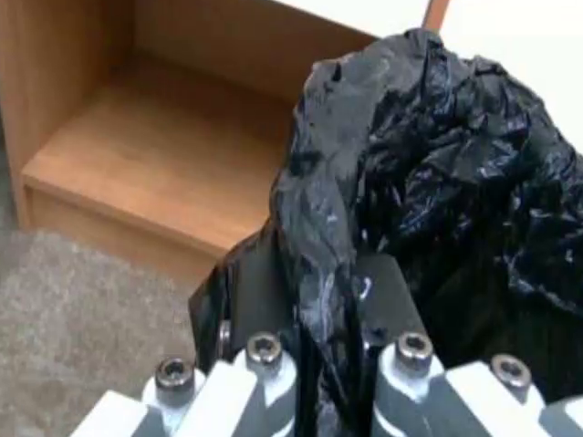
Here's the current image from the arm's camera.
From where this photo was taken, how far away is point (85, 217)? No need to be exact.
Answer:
0.51 m
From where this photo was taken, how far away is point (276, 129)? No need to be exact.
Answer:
0.66 m
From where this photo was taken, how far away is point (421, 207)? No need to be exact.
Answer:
0.15 m
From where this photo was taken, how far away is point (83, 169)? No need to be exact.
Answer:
0.50 m
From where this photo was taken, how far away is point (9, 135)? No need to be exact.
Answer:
0.46 m
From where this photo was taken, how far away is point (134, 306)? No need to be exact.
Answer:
0.49 m
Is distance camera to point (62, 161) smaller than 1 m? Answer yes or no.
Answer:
yes
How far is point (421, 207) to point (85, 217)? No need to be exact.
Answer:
0.45 m
